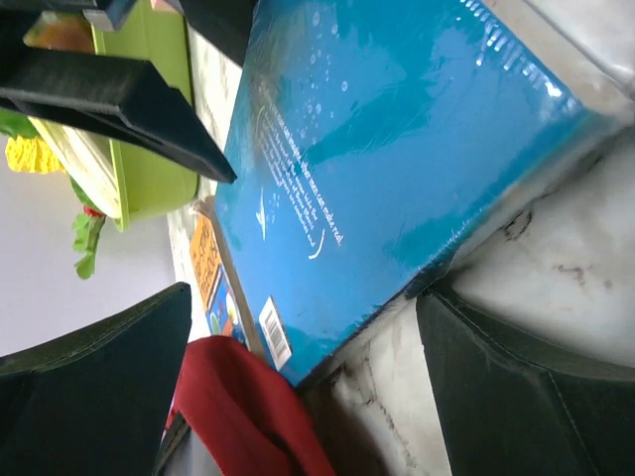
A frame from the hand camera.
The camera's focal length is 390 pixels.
Give an estimate of the distance between the surface at (x=74, y=418) and the surface at (x=523, y=84).
Answer: About 11.6cm apart.
The surface at (x=523, y=84) or the surface at (x=460, y=425): which one is nearer the camera?
Answer: Pretty sure it's the surface at (x=523, y=84).
How far is the surface at (x=460, y=425) to the surface at (x=500, y=421)?
Answer: That's roughly 2.6cm.
Determine the distance from the surface at (x=76, y=366) to the surface at (x=253, y=213).
Answer: It's about 14.7cm.
Report the depth value at the surface at (x=130, y=401).
Answer: It's roughly 10.0cm from the lens.
Say the depth of the surface at (x=500, y=421).
Answer: It's roughly 8.1cm from the lens.
farther from camera: the surface at (x=253, y=213) or the surface at (x=74, y=418)?
Answer: I think the surface at (x=253, y=213).
